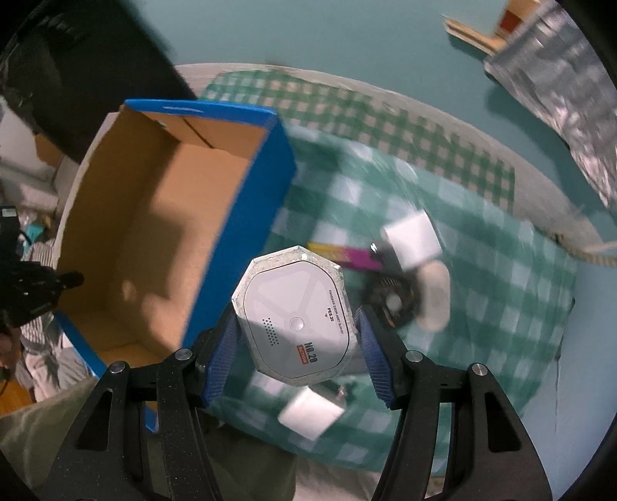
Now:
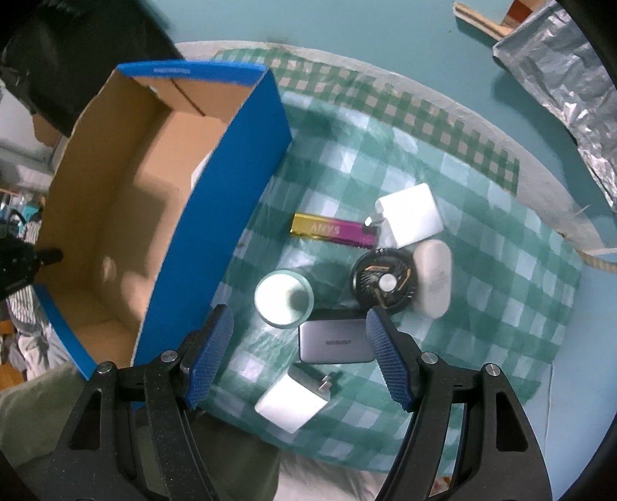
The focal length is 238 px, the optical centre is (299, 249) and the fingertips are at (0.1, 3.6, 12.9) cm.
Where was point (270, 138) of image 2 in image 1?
[278, 173]
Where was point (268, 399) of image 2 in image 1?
[290, 410]
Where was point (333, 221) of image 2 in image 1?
[343, 249]
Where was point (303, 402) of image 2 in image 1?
[322, 411]
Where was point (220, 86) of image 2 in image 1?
[231, 125]
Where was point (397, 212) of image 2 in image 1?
[400, 239]
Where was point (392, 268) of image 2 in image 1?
[397, 290]
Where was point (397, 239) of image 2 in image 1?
[401, 263]
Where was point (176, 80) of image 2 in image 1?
[186, 117]
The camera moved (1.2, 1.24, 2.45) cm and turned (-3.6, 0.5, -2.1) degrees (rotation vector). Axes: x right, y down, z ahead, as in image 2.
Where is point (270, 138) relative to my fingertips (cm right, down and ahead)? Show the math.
Same point in image 1: (278, 173)
Lens distortion: too large to triangulate
Depth by eye ≈ 18.6 cm
Right of the camera ≈ -2.4 cm
Down from the camera ≈ -9.4 cm
Offset = (right, down, depth) − fingertips = (-2.4, -9.4, 18.6) − (0.1, 3.6, 12.9) = (-2.5, -13.0, 5.7) cm
Is that point where the fingertips would close? no
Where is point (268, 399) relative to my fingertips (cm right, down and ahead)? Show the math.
Same point in image 1: (290, 410)
Lens distortion: too large to triangulate
Depth by eye ≈ 19.1 cm
Right of the camera ≈ -2.9 cm
Down from the camera ≈ 14.1 cm
Offset = (right, down, depth) − fingertips = (-2.9, 14.1, 19.1) − (0.1, 3.6, 12.9) = (-3.0, 10.5, 6.2) cm
Is that point where the fingertips would close? no
